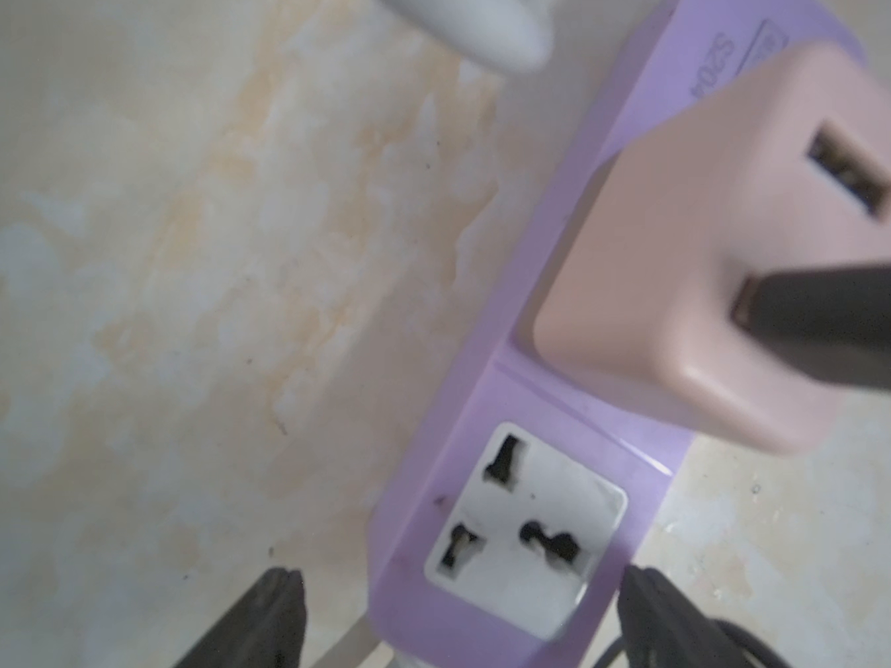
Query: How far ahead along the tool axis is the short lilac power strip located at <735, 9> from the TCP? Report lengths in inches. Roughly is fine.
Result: 2
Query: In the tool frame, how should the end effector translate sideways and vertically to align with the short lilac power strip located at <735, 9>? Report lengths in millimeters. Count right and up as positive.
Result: [62, 100]
